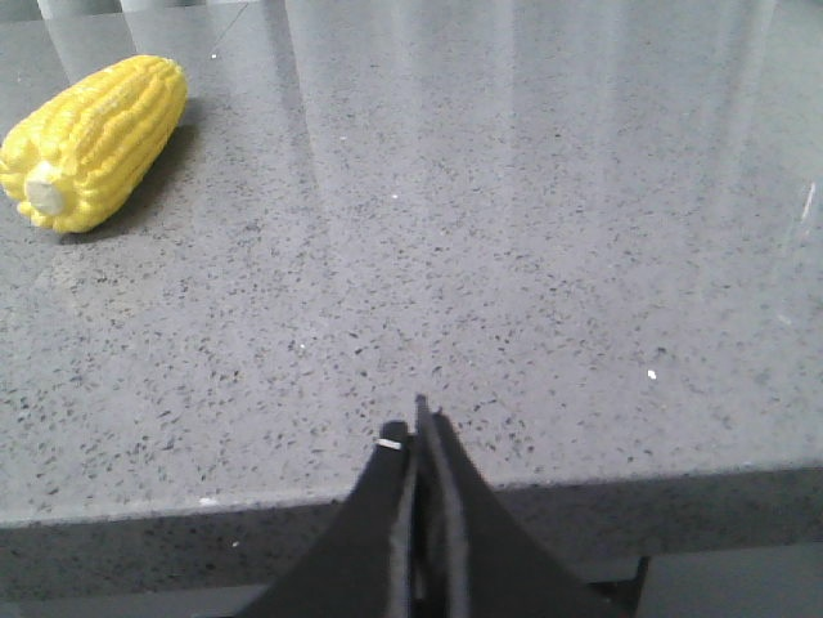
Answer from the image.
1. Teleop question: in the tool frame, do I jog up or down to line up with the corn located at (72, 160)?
Up.
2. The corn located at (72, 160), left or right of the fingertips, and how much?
0.142 metres to the left.
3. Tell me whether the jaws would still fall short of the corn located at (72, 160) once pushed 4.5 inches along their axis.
Yes.
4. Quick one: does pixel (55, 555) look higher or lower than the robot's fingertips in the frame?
Lower.
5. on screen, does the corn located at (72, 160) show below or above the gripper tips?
Above.
